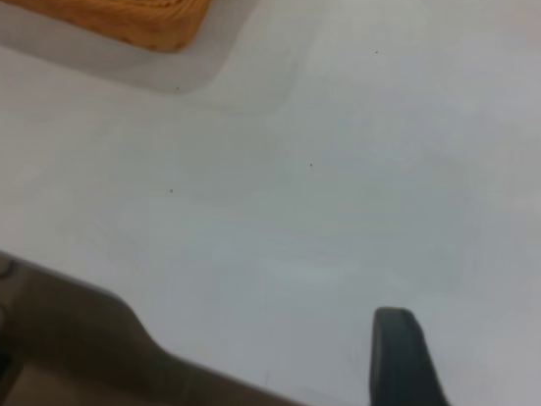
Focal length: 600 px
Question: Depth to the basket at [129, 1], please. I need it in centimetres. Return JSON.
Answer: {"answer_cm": 40.0}

